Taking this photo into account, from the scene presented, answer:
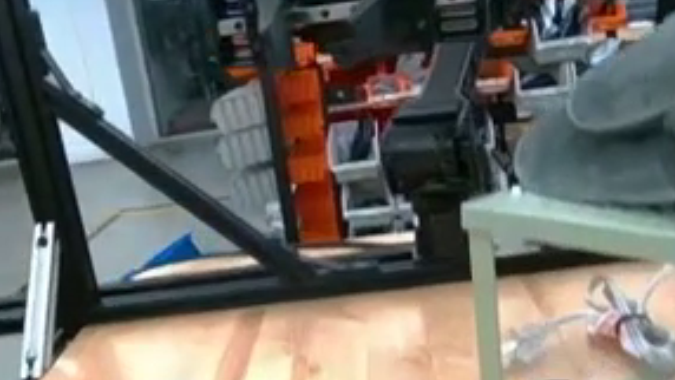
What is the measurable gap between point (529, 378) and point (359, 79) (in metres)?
2.016

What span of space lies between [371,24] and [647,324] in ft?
0.919

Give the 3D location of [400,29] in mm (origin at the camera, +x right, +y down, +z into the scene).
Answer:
(37, -96, 482)

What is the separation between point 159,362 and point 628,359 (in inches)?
14.44

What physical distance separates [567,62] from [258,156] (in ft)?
4.028

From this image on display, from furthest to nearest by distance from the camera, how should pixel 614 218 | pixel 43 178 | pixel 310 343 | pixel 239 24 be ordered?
1. pixel 43 178
2. pixel 310 343
3. pixel 239 24
4. pixel 614 218

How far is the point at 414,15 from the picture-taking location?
0.485 meters

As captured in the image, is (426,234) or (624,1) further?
(624,1)

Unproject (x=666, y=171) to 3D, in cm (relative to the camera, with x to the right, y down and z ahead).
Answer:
(13.2, -0.7, 31.6)

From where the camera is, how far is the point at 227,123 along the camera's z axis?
3.013 metres

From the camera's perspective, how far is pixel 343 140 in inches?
99.30

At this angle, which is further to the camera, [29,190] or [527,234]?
[29,190]

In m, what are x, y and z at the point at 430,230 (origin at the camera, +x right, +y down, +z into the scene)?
(0.086, 0.039, 0.717)

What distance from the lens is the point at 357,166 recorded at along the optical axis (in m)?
2.398

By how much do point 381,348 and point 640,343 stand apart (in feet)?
0.625

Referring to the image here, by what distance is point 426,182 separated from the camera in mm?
708

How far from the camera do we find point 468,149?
0.688 meters

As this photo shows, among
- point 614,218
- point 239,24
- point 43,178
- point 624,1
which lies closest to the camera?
point 614,218

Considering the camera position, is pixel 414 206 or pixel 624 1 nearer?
pixel 414 206

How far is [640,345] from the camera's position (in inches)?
20.04

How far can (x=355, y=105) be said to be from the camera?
2494mm

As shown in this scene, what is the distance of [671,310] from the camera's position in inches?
22.98

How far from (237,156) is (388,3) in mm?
2610
